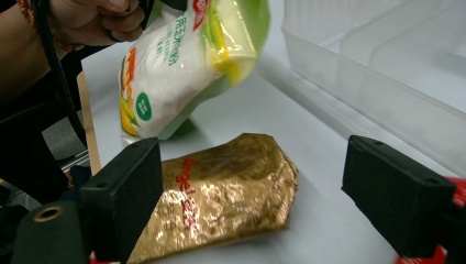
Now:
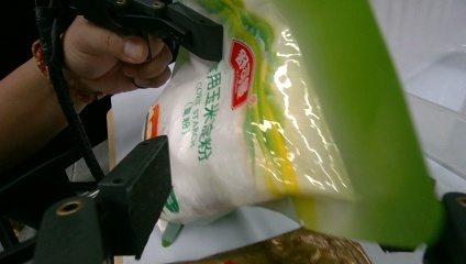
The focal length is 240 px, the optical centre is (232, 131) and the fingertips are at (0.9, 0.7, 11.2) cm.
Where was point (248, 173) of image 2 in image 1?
[202, 59]
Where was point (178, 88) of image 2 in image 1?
[152, 32]
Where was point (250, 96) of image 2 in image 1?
[204, 18]
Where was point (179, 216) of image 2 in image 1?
[152, 120]
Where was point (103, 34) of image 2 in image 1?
out of view
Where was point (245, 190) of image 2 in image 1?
[199, 71]
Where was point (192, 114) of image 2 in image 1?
[164, 44]
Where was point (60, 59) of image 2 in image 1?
[46, 5]
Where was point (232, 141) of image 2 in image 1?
[192, 46]
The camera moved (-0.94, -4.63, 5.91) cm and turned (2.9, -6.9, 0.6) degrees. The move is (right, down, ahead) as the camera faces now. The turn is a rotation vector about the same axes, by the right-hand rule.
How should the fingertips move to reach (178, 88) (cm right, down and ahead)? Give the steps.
Same point in image 1: (152, 32)
Lens distortion: small
Corrected for the turn = (152, 32) rotated by (-2.9, 6.9, -0.6) degrees = (183, 49)
Shift in y = 49 - 88 = -39 px
Pixels from centre = 49 - 131 = -82 px
Depth = (focal length * move down - pixels from centre * move ahead) / shift = (240 * (-4.63) - (-82) * 5.91) / (-39) = (-1111.2 - (-484.62)) / (-39) = -626.58 / (-39) = 16.1 cm
Right of the camera = (x - centre x) * depth / focal length = (178 - 232) * 16.1 / 240 = -3.6 cm
Down from the camera = (y - centre y) * depth / focal length = (88 - 131) * 16.1 / 240 = -2.9 cm
From the fingertips = (right, down, depth) - fingertips = (-3.6, -2.9, 16.1) - (0.9, 0.7, 11.2) = (-4.5, -3.6, 4.9) cm
Between the fingers? no
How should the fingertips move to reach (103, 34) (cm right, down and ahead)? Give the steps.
Same point in image 1: out of view, so can't triangulate
Estimated depth: about 17.3 cm
Right of the camera = (x - centre x) * depth / focal length = (103 - 232) * 17.3 / 240 = -9.3 cm
Down from the camera = (y - centre y) * depth / focal length = (34 - 131) * 17.3 / 240 = -7.0 cm
From the fingertips = (right, down, depth) - fingertips = (-9.3, -7.0, 17.3) - (0.9, 0.7, 11.2) = (-10.2, -7.7, 6.1) cm
Between the fingers? no
